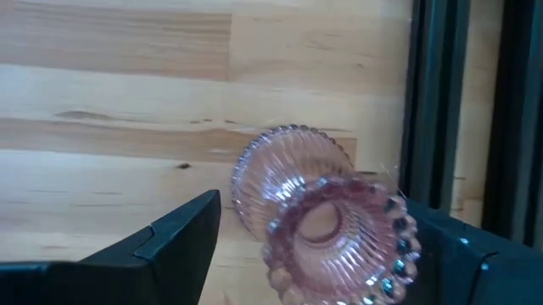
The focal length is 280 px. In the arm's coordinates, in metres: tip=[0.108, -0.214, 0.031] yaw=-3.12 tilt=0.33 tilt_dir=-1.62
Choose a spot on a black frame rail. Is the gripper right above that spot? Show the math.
Black frame rail: pixel (437, 101)
Spot straight below the gripper: (293, 183)
Gap right in the image ≈ 0.071 m
Gap up in the image ≈ 0.043 m
Image right, in the arm's axes = (cos(yaw), sin(yaw)) = (cos(-3.12), sin(-3.12)) = (-1.000, -0.022)
Image up, in the arm's axes = (-sin(yaw), cos(yaw)) = (0.022, -1.000)
Move = gap right × image right + gap up × image up = 0.071 × (-1.000, -0.022) + 0.043 × (0.022, -1.000) = (-0.070, -0.045) m
New position = tip + move = (0.108, -0.214) + (-0.070, -0.045) = (0.038, -0.259) m
Length of the move = √((-0.070)² + (-0.045)²) = 0.083 m
Lined up (within 0.02 m)? 0.083 ≥ 0.02, so no
